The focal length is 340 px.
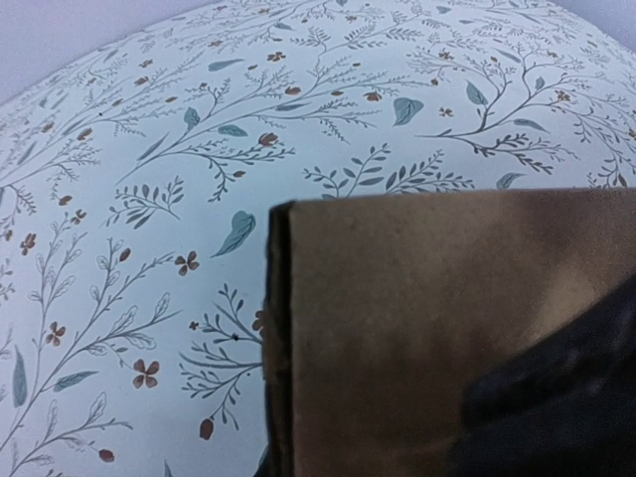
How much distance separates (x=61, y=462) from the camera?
0.319 feet

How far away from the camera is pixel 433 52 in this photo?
0.248 metres

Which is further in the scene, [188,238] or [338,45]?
[338,45]

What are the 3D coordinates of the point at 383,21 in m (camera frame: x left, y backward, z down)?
(-0.068, -0.290, -0.213)

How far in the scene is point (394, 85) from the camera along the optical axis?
219 mm

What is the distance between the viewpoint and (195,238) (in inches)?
6.26

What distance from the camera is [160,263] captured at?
0.152 metres

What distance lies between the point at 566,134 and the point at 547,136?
21 millimetres

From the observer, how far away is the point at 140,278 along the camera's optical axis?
148 mm

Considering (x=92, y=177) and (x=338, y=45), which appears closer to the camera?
(x=92, y=177)

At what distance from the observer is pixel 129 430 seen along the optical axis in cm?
10.8

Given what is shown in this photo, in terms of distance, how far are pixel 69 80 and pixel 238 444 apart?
1.374 ft

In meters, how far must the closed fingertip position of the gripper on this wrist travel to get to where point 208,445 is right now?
0.051

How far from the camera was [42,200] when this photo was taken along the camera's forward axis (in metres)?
0.189

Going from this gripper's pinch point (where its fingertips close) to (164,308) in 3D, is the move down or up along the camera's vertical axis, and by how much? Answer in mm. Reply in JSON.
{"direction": "up", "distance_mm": 19}

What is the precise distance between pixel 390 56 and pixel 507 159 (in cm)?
13.3

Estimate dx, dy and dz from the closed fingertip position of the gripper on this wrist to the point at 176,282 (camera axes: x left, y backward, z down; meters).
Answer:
(0.064, -0.053, -0.030)

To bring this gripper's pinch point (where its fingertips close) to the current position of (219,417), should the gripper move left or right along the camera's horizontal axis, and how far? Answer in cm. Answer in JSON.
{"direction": "left", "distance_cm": 3.7}

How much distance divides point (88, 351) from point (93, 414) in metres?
0.031

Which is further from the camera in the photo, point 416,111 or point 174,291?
point 416,111

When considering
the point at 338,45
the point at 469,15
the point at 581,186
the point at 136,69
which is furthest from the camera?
the point at 469,15

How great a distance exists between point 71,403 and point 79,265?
0.075m

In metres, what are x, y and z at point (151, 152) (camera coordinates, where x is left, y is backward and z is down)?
(0.107, -0.200, -0.053)

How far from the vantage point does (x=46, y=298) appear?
0.475 feet

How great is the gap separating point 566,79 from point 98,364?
39.9 cm

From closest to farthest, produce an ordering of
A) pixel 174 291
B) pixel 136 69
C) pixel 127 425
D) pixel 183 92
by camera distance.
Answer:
pixel 127 425, pixel 174 291, pixel 183 92, pixel 136 69

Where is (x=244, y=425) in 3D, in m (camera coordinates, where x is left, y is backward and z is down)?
(0.026, -0.110, 0.071)
